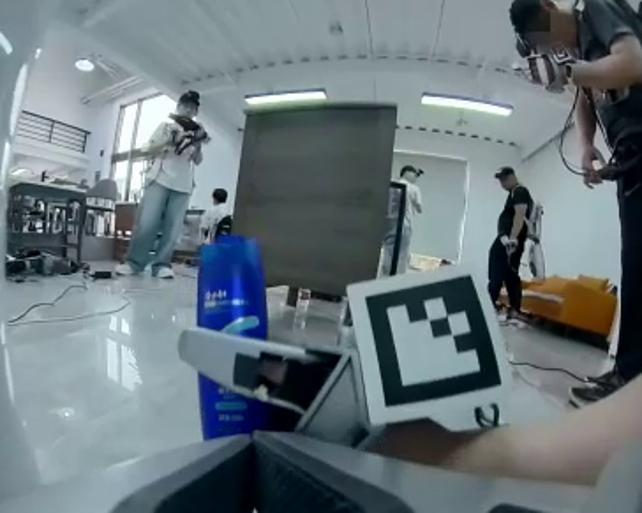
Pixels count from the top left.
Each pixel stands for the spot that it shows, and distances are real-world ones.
The vector from pixel (309,166) to pixel (388,261) has a length of 185.5 centimetres.
From where the picture was taken, pixel (309,166) is about 78.9 centimetres away.
The camera depth at pixel (161,297) is 118.7 centimetres.
When pixel (388,261) and pixel (401,73) are compared by camera distance, the farther is pixel (401,73).
